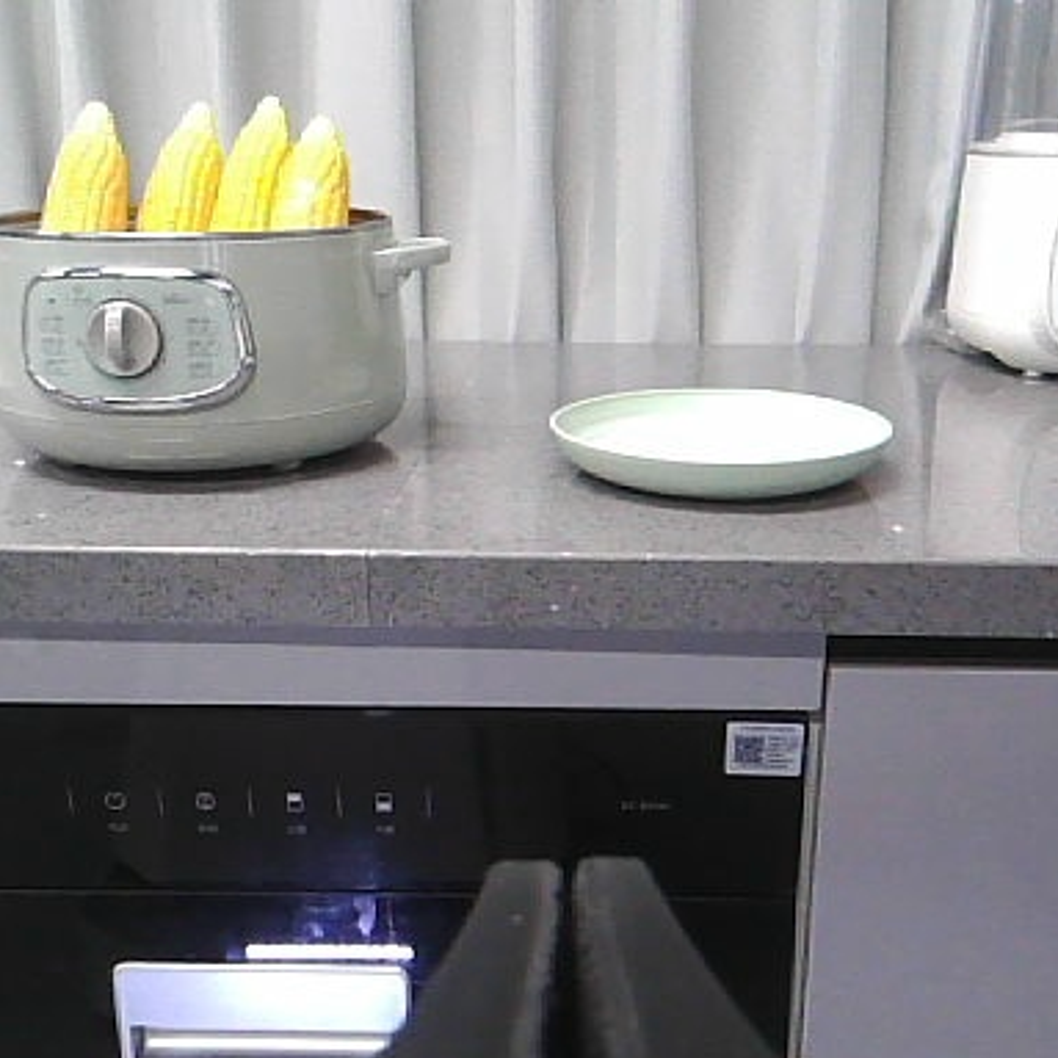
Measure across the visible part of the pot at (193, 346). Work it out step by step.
Actual span ~ 12.9 cm
Opposite edges: (193, 237), (195, 469)
Span in the image = sqrt((195 - 193)**2 + (469 - 237)**2) = 232 px
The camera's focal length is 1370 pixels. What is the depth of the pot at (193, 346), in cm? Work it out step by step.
Depth = focal length * actual span / span in the image = 1370 * 12.9 / 232 = 76.2 cm
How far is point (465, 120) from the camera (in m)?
1.269
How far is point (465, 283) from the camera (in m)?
1.310
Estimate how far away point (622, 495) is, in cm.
78.9
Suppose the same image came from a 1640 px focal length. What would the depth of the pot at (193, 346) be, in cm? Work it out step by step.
Depth = focal length * actual span / span in the image = 1640 * 12.9 / 232 = 91.2 cm
